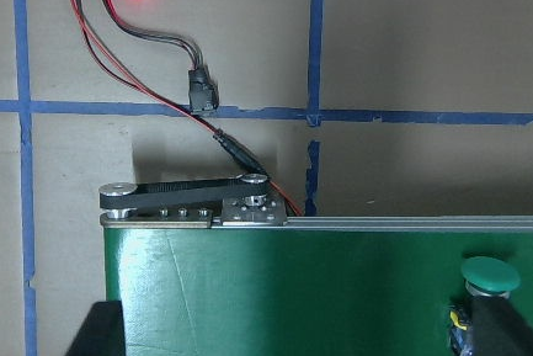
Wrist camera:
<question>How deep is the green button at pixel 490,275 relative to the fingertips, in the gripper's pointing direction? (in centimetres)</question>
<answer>Close to 24.9cm.</answer>
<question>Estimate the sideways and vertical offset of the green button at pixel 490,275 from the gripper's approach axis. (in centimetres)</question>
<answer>Move 16.2cm to the right and 9.5cm down.</answer>
